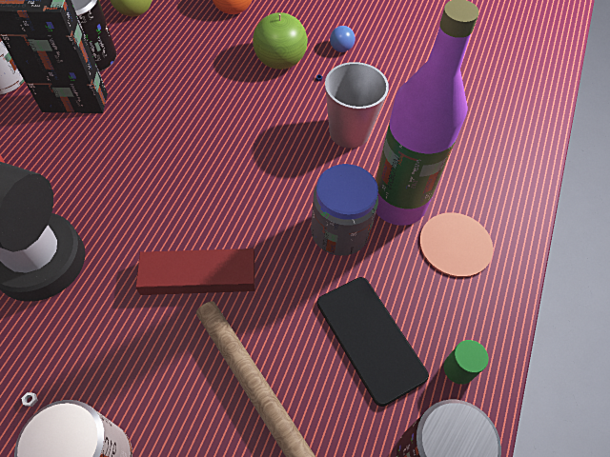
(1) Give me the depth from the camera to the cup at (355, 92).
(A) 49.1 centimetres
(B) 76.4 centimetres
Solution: B
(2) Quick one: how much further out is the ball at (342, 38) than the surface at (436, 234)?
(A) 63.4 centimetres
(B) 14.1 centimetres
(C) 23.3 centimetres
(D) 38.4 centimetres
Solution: B
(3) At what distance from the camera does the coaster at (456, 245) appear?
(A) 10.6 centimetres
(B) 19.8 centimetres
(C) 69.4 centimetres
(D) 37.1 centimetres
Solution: C
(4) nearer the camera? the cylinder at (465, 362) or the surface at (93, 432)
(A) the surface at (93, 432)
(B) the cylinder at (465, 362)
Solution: A
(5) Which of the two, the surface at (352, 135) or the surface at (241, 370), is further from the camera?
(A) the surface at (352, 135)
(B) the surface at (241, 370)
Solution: A
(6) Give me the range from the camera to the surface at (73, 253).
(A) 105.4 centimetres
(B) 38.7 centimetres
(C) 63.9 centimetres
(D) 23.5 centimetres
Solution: C
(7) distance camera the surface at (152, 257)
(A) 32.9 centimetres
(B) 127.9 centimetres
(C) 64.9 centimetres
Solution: C
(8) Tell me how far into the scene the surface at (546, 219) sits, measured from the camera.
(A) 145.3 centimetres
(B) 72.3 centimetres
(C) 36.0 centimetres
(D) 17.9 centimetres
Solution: B
